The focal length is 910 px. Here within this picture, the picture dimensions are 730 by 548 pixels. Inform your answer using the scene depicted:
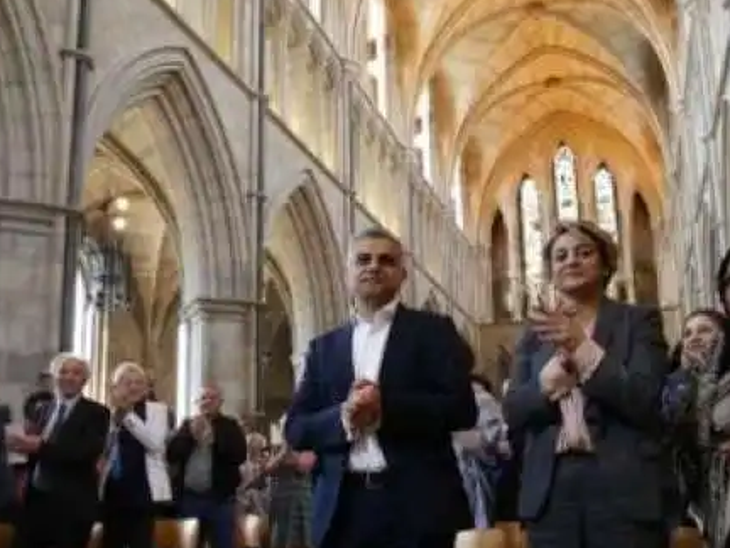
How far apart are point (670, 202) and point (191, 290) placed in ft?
58.6

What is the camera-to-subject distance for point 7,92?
8587 millimetres

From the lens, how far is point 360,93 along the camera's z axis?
18.3 meters

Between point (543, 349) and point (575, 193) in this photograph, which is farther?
point (575, 193)

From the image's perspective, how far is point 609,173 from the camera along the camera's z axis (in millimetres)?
30826

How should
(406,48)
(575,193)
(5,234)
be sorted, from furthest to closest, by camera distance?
(575,193) > (406,48) > (5,234)

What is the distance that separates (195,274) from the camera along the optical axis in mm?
12416

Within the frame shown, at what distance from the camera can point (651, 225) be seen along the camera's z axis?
30.6 m

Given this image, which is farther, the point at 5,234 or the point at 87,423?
the point at 5,234

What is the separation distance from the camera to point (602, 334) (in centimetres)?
249

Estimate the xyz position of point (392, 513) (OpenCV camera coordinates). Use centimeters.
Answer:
(8, 66, 248)

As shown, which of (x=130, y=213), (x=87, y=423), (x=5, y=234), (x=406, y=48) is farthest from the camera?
(x=406, y=48)

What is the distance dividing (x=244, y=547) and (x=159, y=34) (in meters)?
6.08

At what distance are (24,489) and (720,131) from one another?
11339 millimetres

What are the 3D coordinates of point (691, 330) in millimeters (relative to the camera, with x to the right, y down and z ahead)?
(1485, 260, 4160)

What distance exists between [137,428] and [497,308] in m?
25.0

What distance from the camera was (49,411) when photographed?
17.2 feet

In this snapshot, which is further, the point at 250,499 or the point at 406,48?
the point at 406,48

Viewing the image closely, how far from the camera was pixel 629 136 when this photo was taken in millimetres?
29830

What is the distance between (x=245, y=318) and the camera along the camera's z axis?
12457mm

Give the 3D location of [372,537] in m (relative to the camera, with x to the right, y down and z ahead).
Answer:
(0.02, 0.72, 2.46)

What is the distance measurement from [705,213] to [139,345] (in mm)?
11411

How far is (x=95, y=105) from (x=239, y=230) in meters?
3.46
